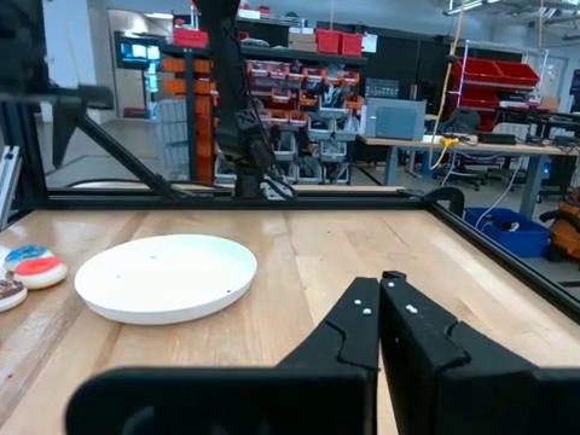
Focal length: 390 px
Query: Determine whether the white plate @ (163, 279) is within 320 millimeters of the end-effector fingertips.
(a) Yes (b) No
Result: (b) No
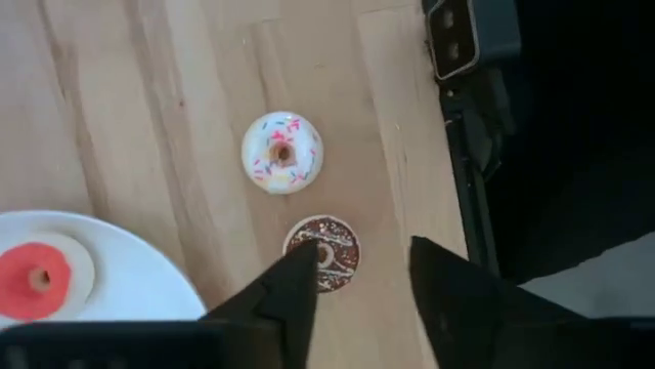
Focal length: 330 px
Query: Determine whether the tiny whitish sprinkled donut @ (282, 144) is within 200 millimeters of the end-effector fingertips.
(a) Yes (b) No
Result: (a) Yes
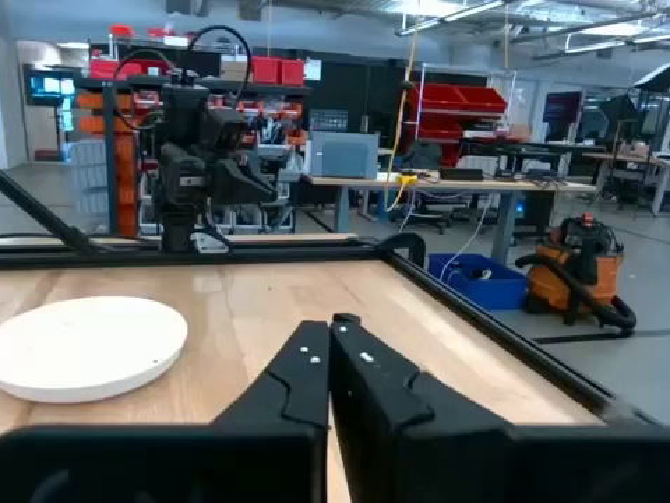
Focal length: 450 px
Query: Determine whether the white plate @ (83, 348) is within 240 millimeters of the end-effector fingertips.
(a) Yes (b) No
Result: (b) No
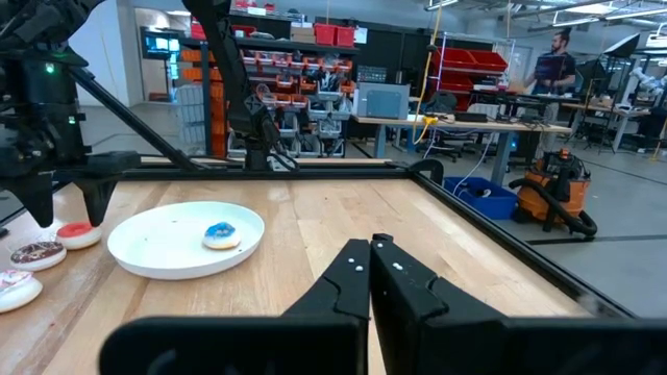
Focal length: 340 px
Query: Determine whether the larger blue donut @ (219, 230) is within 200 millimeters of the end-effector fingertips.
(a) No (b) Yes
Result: (a) No
